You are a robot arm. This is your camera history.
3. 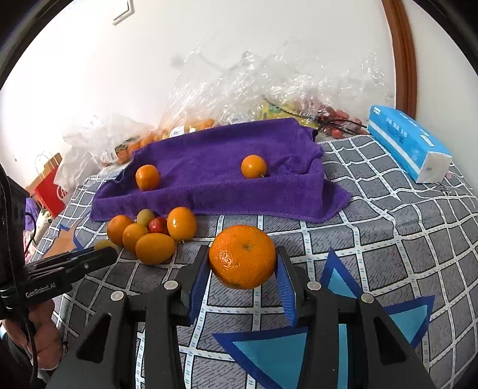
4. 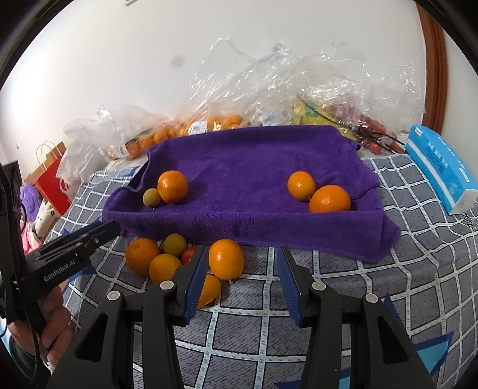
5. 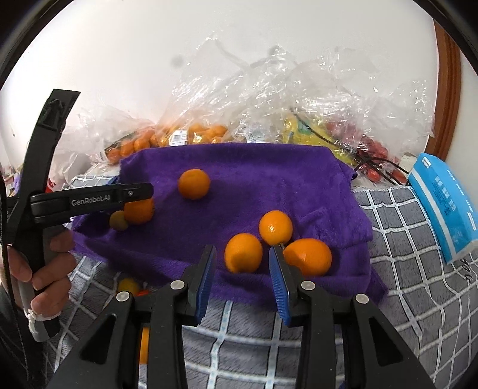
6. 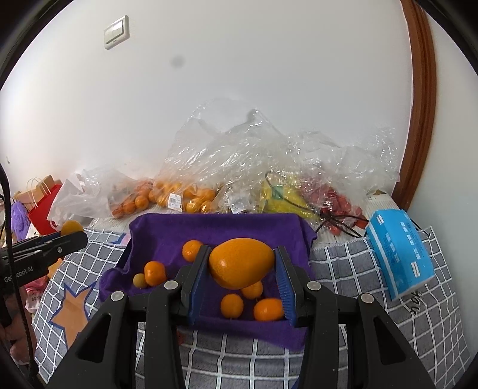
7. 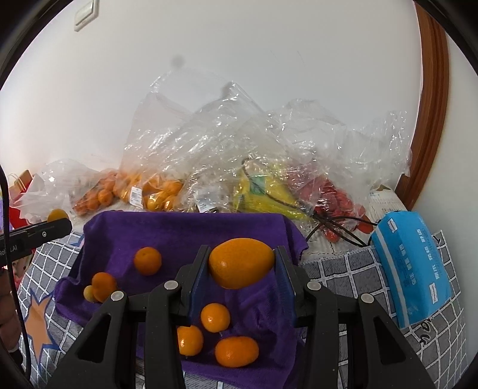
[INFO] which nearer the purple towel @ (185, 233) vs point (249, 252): point (249, 252)
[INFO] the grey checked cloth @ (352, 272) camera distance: 20.3 cm
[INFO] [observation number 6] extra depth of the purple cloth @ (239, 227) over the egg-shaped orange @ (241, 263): 25.8 cm
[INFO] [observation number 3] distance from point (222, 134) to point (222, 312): 31.4 cm
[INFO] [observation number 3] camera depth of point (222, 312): 12.2 cm
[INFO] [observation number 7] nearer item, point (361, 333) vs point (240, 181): point (361, 333)
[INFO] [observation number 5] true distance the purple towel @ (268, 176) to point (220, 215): 9.2 cm
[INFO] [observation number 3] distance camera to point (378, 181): 19.1 cm
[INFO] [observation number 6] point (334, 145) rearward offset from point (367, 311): 21.1 cm
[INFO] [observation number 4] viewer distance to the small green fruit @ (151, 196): 23.0 cm
